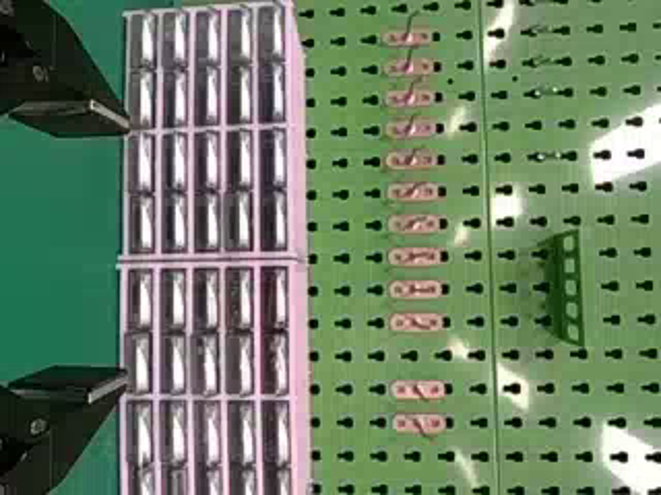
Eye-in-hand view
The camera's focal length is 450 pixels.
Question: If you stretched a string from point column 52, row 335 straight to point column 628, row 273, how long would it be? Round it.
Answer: ~76 centimetres

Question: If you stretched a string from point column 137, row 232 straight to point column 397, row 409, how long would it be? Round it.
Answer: ~45 centimetres

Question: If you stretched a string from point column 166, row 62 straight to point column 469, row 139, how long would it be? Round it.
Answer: ~45 centimetres

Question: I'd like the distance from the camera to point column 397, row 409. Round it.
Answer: ~67 centimetres

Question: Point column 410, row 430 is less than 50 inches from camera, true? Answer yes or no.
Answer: yes

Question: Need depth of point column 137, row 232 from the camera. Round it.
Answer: ~55 centimetres

